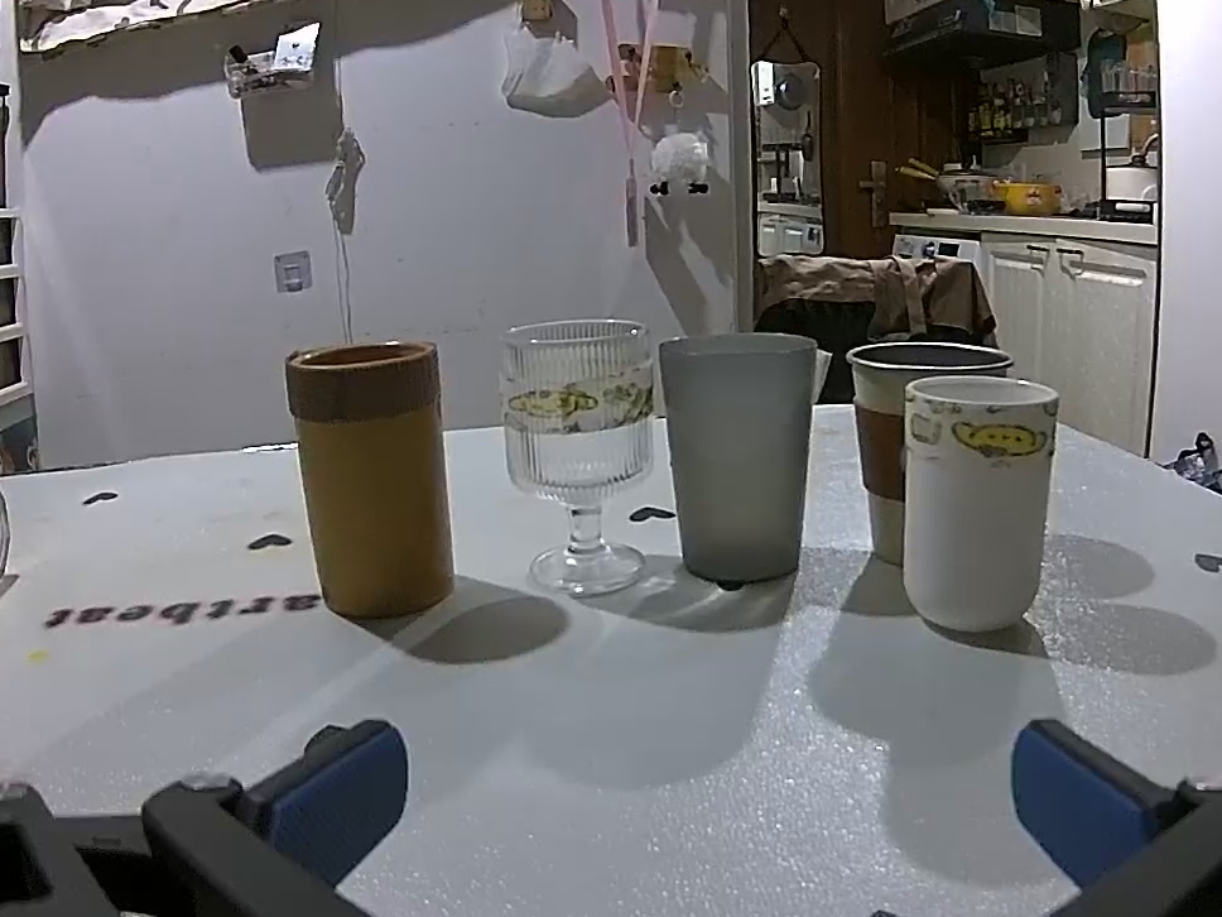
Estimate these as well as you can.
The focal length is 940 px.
Would you say the white cup at x=981, y=436 is narrower than 96 mm?
1) Yes 2) No
Answer: 1
I need the grey tumbler at x=735, y=397 at the tan cup at x=370, y=431. Do I move it left or right in the picture?
1) right 2) left
Answer: 2
Consider the beige cup at x=883, y=368. Is the tan cup at x=370, y=431 to its right or its left in the image?
1) right 2) left
Answer: 2
Select right or left: which side of the white cup at x=981, y=436 is the tan cup at x=370, y=431 on in the image?
1) right 2) left
Answer: 2
